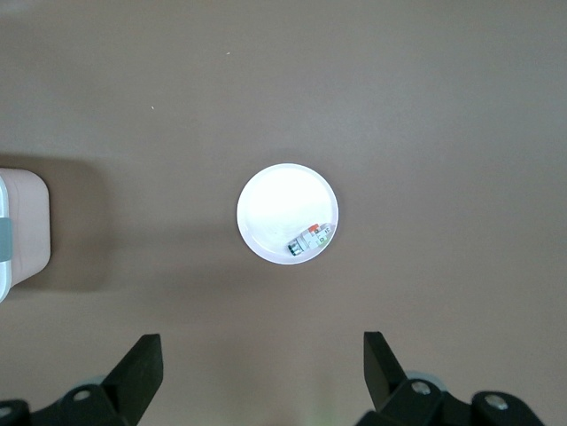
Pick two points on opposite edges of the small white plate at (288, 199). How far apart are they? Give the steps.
Physical size ≈ 18.3 cm
Opposite edges: (252, 249), (322, 178)
Size in pixels = sqrt((322 - 252)^2 + (249 - 178)^2) = 100 px
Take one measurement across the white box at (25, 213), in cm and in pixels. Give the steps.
Physical size ≈ 18.7 cm
Opposite edges: (25, 170), (25, 279)
Size in pixels = 279 - 170 = 109 px
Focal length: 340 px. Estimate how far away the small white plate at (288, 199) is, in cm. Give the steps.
Distance from the camera = focal length * physical size / size in pixels = 340 * 18.3 / 100 = 62.2 cm
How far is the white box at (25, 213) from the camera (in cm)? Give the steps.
Distance from the camera = focal length * physical size / size in pixels = 340 * 18.7 / 109 = 58.3 cm
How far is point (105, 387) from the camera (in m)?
0.114
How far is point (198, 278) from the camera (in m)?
0.657
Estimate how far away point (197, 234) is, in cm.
64.7
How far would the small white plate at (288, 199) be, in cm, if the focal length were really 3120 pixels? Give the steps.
Distance from the camera = focal length * physical size / size in pixels = 3120 * 18.3 / 100 = 571.0 cm
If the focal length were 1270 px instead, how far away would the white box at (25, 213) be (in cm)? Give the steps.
Distance from the camera = focal length * physical size / size in pixels = 1270 * 18.7 / 109 = 217.9 cm
